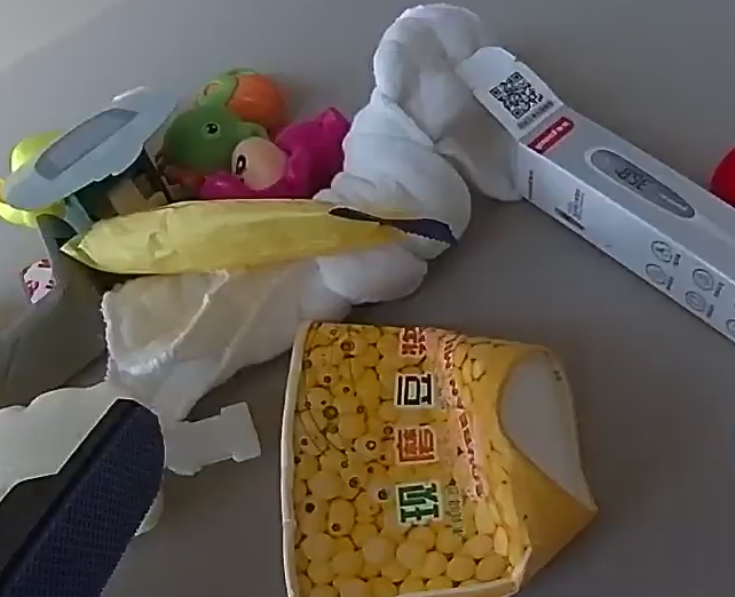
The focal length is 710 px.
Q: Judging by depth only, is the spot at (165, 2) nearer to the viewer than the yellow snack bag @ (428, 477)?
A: No
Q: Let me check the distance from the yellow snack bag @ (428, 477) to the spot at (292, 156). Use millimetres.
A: ~125 millimetres
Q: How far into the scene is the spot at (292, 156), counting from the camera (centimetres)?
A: ~25.0 centimetres
